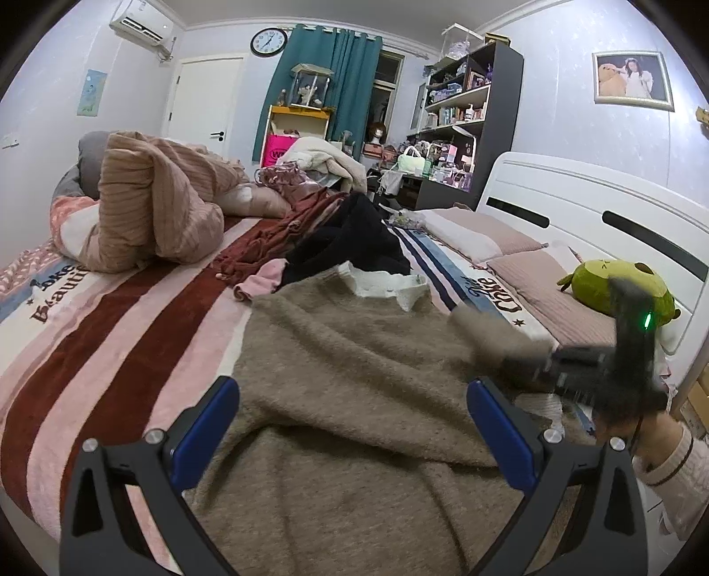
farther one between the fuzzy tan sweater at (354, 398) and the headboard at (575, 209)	The headboard
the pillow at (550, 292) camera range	63.5 cm
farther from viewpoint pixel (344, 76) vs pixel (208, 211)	Pixel (344, 76)
